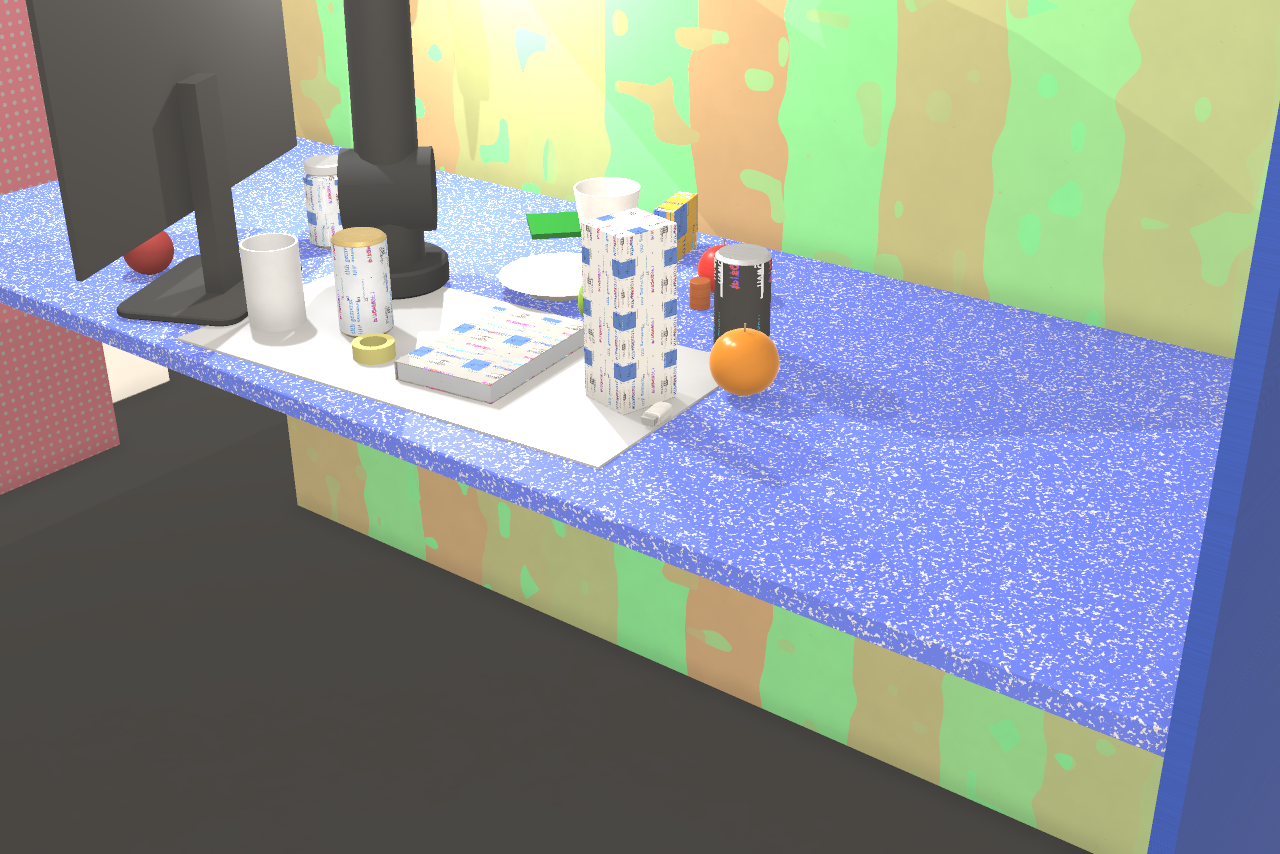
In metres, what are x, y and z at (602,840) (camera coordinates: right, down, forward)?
(-0.054, 0.593, 2.192)

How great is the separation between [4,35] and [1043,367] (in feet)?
6.95

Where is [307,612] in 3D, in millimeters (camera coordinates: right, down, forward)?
(-596, 332, 2737)

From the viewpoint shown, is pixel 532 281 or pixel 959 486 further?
pixel 532 281

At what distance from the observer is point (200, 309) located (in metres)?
1.91

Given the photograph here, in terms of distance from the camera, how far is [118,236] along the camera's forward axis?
5.767 feet

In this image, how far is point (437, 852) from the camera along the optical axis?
2173mm

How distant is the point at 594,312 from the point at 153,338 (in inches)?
23.20

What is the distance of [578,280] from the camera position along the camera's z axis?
201.0cm

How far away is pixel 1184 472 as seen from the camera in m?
1.52

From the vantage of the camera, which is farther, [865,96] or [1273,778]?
[865,96]

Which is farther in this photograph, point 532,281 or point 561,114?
point 561,114

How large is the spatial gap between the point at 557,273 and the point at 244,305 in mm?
407

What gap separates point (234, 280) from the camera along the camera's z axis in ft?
6.51

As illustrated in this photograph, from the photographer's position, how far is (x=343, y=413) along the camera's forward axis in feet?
5.46

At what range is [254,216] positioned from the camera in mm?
2285

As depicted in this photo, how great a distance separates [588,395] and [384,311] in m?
0.31
